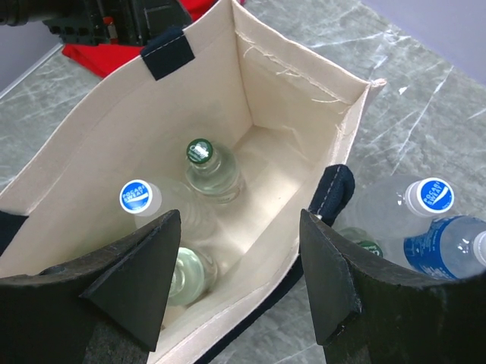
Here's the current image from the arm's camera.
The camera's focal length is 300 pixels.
Prompt: How far do the fingertips need to slide left or right to match up with the blue-capped bottle at x=397, y=208? Roughly is fine.
Response: Probably 142 mm to the right.

Prompt: After going 70 mm forward, am I still short of the beverage bottle at x=213, y=174?
Response: yes

Prompt: How far must the jaws travel forward to reach the level of the blue-capped bottle at x=397, y=208? Roughly is fine.
Response: That'd be 75 mm.

Prompt: Does the end effector have to travel left to line up with the beverage bottle at x=213, y=174?
Response: yes

Prompt: How far forward along the gripper's axis does the canvas bag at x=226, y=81 sit relative to the gripper's fingertips? Roughly is fine.
Response: 197 mm in the pointing direction.

Prompt: how far is the canvas bag off the gripper centerline, left or right? Roughly is fine.
Response: 19 mm to the left, more or less.

